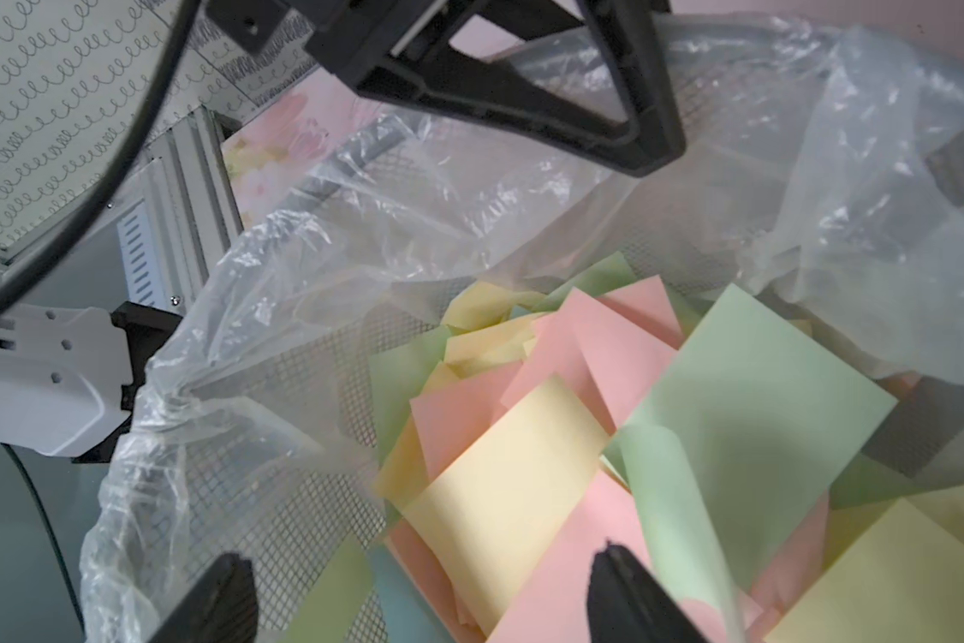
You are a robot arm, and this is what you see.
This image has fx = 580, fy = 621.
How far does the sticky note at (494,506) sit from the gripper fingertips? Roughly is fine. ~4 inches
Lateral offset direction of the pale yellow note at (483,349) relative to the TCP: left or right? right
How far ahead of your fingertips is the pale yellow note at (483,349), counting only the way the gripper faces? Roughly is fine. ~5 inches
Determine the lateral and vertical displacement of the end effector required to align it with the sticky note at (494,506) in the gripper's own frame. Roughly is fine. right 1 inch and down 3 inches
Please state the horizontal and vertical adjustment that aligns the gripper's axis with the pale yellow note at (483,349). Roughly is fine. right 1 inch, down 2 inches
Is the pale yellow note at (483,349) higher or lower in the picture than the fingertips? higher
